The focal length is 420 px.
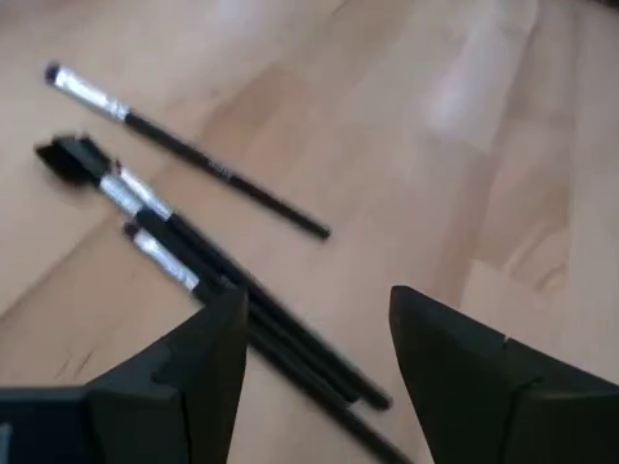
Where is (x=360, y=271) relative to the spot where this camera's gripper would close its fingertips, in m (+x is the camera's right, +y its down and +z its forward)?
(0.018, -0.003, 0.073)

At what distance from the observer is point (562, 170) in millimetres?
279

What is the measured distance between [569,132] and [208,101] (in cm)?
25.9

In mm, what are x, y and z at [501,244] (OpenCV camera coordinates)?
(98, 6, 220)

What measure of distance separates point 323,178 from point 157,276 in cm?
9.5

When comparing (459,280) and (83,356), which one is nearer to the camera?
(83,356)

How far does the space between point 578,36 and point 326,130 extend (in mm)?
359

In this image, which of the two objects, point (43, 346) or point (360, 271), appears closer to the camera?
point (43, 346)

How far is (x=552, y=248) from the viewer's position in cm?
23.1

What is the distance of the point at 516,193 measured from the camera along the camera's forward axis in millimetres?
250

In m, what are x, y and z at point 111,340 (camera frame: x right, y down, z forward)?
(-0.066, 0.036, 0.135)

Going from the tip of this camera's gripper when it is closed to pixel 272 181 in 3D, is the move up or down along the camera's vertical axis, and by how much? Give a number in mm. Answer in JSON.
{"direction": "up", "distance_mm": 44}

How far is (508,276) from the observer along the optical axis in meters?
0.208

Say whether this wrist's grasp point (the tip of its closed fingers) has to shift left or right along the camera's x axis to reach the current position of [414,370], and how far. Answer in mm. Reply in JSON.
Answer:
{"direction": "right", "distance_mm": 19}

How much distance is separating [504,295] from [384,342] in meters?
0.071

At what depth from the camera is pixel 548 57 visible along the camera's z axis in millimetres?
382

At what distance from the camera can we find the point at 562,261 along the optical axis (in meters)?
0.228

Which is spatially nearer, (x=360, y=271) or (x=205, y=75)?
(x=360, y=271)

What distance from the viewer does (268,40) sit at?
10.44 inches

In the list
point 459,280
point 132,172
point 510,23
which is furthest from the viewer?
point 510,23

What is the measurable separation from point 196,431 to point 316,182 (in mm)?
154

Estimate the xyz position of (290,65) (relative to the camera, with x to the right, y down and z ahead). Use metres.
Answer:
(-0.012, -0.103, 0.257)

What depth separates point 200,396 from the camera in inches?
2.55

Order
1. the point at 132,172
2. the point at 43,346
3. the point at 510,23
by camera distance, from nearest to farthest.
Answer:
the point at 43,346 → the point at 132,172 → the point at 510,23

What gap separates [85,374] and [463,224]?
0.600ft

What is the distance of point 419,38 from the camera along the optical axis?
0.328 m

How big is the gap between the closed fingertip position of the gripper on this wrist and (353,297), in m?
0.067
